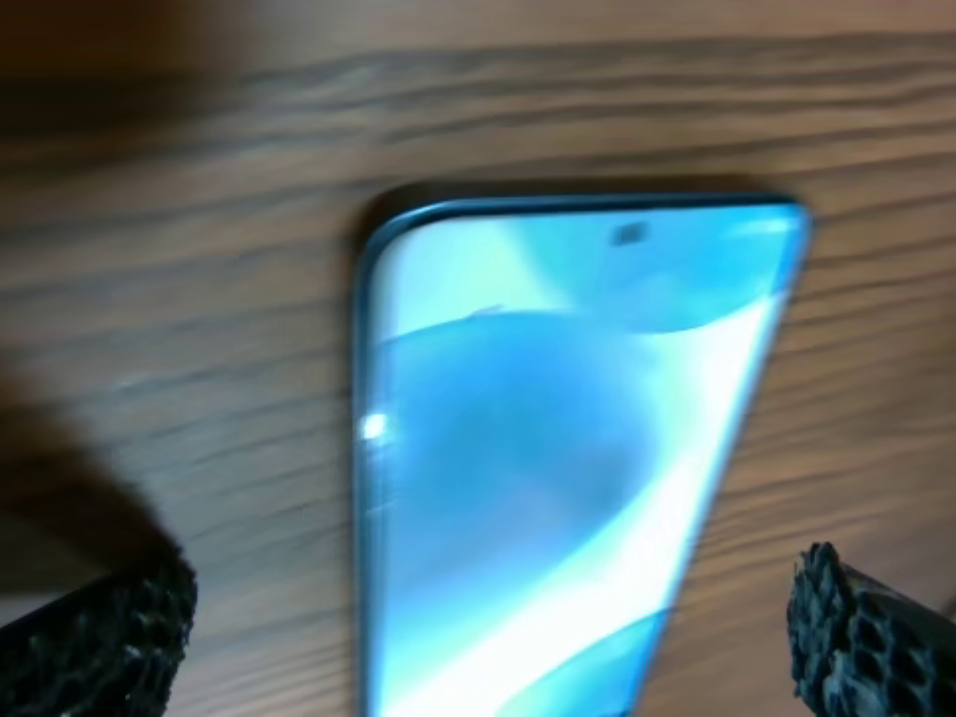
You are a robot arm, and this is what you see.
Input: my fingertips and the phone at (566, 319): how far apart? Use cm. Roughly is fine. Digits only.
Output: 4
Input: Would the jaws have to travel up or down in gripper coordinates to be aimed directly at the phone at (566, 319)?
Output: up
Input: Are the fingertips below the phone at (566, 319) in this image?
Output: yes
